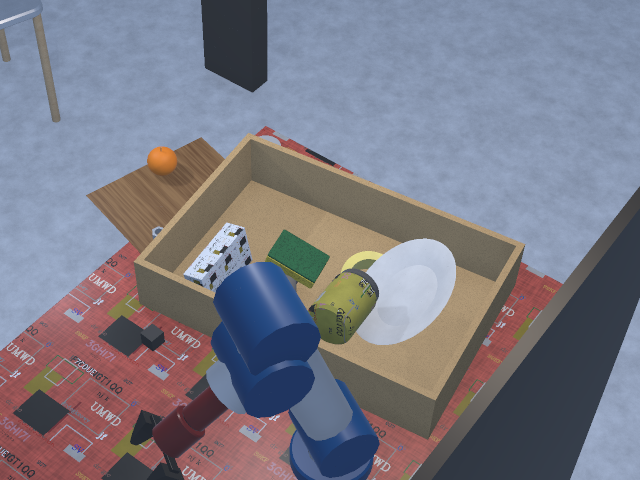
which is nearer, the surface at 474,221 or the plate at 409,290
The plate at 409,290.

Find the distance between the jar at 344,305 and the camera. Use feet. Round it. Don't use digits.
Six feet.

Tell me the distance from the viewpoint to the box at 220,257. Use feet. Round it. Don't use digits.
Seven feet.

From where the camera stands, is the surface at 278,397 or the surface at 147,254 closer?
The surface at 278,397.

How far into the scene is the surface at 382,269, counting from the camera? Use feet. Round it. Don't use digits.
Seven feet.

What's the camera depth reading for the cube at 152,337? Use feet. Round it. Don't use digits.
Seven feet.

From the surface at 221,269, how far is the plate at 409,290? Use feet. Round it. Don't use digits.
One foot.

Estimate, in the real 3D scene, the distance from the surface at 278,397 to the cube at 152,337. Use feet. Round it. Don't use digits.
Two feet.

